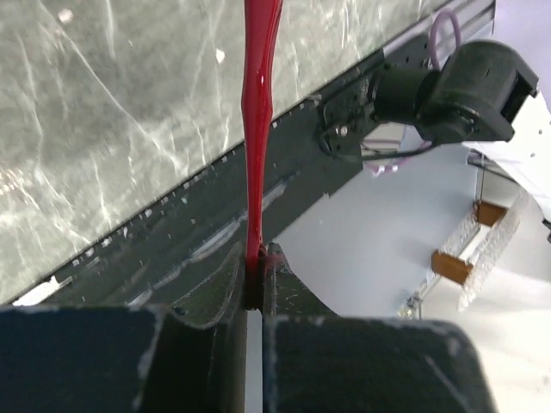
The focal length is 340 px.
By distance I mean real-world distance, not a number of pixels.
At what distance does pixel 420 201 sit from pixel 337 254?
20.9 cm

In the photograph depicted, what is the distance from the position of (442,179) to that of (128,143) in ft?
1.772

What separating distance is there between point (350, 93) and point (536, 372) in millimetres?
1252

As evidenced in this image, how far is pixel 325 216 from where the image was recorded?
41.8 cm

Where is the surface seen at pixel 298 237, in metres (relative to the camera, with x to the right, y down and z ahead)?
(0.028, 0.034, 0.397)

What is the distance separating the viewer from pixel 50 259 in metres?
0.239

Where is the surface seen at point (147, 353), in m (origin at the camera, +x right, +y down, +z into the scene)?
(-0.012, 0.014, 0.032)

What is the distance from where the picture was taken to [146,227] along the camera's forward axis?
275 mm

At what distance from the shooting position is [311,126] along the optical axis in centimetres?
35.4

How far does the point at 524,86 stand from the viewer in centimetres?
29.8

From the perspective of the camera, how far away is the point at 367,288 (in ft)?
1.819

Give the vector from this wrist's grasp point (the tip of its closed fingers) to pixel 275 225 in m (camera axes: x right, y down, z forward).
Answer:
(0.007, 0.001, 0.215)

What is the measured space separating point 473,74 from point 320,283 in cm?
29.8

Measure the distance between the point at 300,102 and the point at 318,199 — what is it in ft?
0.373

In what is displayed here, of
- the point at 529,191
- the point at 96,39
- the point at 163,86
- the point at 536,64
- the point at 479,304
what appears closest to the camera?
the point at 96,39

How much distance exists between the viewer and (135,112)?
0.794 ft

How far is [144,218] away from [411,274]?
544 millimetres

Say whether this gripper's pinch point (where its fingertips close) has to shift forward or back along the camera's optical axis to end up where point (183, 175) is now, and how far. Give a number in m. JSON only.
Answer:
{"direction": "forward", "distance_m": 0.133}

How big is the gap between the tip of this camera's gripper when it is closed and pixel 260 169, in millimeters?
49

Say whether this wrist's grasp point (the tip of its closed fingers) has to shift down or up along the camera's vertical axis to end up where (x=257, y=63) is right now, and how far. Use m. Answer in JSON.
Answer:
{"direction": "up", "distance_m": 0.062}

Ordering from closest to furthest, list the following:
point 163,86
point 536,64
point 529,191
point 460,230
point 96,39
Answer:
point 96,39 < point 163,86 < point 529,191 < point 536,64 < point 460,230

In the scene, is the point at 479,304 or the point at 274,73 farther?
the point at 479,304

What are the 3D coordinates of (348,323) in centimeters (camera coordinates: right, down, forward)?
(0.7, 1.1, 3.4)

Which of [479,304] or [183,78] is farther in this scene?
[479,304]

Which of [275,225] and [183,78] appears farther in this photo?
[275,225]

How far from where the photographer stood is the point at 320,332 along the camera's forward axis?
0.033 meters

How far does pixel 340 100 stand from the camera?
0.358 metres
